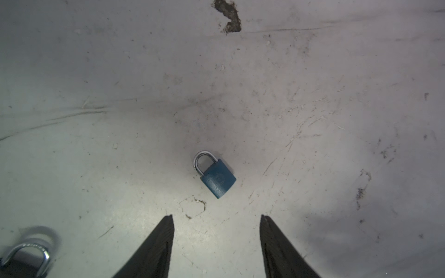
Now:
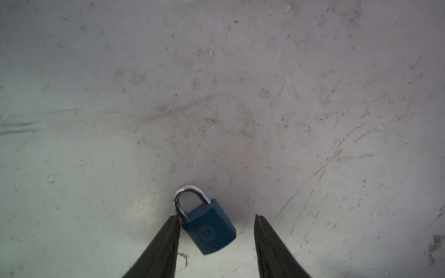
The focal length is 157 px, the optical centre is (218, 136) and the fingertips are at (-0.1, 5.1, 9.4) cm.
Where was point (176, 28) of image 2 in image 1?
[202, 51]
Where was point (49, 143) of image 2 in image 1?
[116, 121]
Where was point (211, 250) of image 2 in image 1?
[222, 192]
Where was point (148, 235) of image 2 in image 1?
[179, 188]
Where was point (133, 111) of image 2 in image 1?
[173, 101]
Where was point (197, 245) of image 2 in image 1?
[214, 191]
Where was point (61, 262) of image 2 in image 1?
[117, 208]
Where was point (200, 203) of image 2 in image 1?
[212, 162]
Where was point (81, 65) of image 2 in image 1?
[141, 70]
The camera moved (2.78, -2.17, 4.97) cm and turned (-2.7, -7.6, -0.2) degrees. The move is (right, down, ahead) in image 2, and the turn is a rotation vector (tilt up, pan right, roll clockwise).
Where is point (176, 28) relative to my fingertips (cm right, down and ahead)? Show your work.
In image 1: (202, 51)
Lens distortion: small
Without the rotation = (202, 51) rotated by (2.7, 7.6, 0.2) degrees = (223, 42)
Parallax in x = 223 - 176 = 47 px
Pixels from centre = 223 - 218 = 5 px
Depth = (focal length * move right - pixels from centre * move ahead) / parallax = (157 * 2.78 - 5 * 4.97) / 47 = (436.46 - 24.85) / 47 = 411.61 / 47 = 8.8 cm
Right of the camera: about -2.3 cm
Down from the camera: about -5.6 cm
From the fingertips = (right, down, depth) - fingertips = (-2.3, -5.6, 8.8) - (-0.1, 5.1, 9.4) = (-2.2, -10.7, -0.6) cm
Between the fingers? no
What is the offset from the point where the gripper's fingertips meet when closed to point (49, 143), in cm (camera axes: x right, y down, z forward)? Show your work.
In image 1: (116, 121)
Lens distortion: small
Without the rotation = (116, 121) rotated by (2.7, 7.6, 0.2) degrees = (143, 115)
Parallax in x = 143 - 49 = 94 px
Pixels from centre = 143 - 218 = -75 px
Depth = (focal length * move right - pixels from centre * move ahead) / parallax = (157 * 2.78 - (-75) * 4.97) / 94 = (436.46 - (-372.75)) / 94 = 809.21 / 94 = 8.6 cm
Right of the camera = (x - centre x) * depth / focal length = (49 - 218) * 8.6 / 157 = -9.3 cm
Down from the camera = (y - centre y) * depth / focal length = (143 - 136) * 8.6 / 157 = 0.4 cm
From the fingertips = (right, down, depth) - fingertips = (-9.3, 0.4, 8.6) - (-0.1, 5.1, 9.4) = (-9.2, -4.7, -0.8) cm
Between the fingers? no
